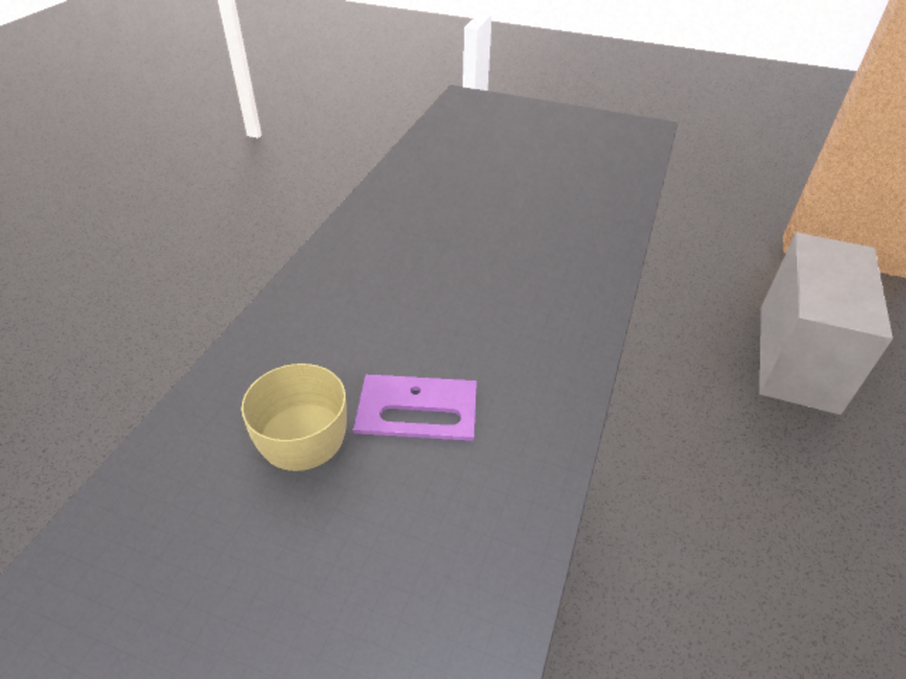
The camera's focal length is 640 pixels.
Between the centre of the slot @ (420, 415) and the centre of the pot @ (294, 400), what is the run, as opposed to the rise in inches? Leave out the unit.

6.6

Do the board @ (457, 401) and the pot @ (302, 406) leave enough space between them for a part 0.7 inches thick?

No.

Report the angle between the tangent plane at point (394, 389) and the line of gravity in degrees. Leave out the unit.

90

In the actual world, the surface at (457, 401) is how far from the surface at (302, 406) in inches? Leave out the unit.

8.9

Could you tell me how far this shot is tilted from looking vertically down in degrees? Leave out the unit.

46

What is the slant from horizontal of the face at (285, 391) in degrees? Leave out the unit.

82

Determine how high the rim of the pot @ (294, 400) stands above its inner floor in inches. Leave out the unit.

2.9

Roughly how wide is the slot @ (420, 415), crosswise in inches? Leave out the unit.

1.2

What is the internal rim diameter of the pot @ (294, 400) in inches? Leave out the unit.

5.1

